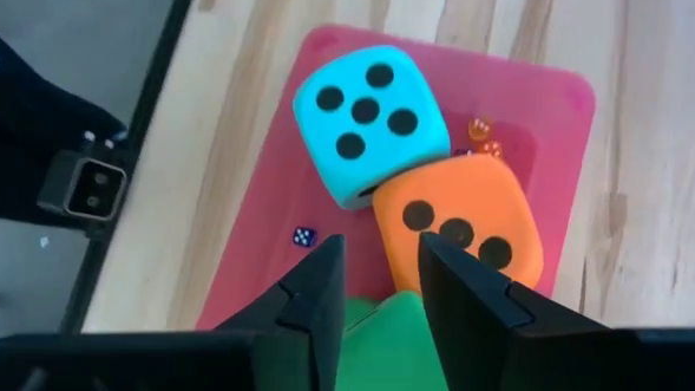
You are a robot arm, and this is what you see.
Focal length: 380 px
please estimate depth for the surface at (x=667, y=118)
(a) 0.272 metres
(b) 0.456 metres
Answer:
a
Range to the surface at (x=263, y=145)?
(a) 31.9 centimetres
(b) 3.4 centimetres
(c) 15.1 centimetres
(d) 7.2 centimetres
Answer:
a
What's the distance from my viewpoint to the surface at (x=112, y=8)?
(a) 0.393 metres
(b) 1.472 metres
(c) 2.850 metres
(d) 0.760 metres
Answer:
b
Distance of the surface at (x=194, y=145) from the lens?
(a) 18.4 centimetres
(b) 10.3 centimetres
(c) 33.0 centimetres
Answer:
c
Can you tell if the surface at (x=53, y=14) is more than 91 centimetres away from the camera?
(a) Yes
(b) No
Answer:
a
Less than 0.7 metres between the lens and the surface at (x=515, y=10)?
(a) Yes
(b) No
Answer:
a
